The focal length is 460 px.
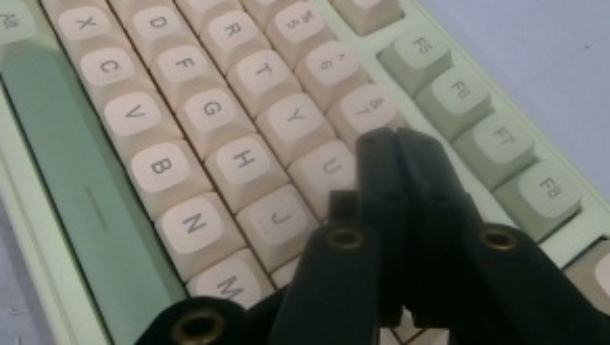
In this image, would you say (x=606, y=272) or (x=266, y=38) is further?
(x=266, y=38)

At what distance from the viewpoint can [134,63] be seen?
0.463ft

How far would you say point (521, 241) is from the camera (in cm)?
6.9

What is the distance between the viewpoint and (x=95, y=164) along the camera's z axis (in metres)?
0.126

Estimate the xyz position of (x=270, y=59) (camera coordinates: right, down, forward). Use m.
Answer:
(-0.010, -0.035, 0.140)

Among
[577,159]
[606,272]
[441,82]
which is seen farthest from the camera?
[577,159]

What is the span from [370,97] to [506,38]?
0.102 meters

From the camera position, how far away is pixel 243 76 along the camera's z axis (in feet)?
0.453

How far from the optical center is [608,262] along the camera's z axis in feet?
0.353

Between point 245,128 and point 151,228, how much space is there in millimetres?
36

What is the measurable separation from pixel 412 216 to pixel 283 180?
0.053 meters

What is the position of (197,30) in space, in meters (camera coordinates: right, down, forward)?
(-0.034, -0.046, 0.150)

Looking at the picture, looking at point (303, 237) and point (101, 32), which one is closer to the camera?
point (303, 237)

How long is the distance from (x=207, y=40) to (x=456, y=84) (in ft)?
0.258

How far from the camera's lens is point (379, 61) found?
0.484 ft

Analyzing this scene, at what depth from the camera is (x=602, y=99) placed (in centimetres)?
18.1

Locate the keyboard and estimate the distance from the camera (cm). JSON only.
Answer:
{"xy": [174, 101], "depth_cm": 13.6}

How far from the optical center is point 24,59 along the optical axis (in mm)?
140
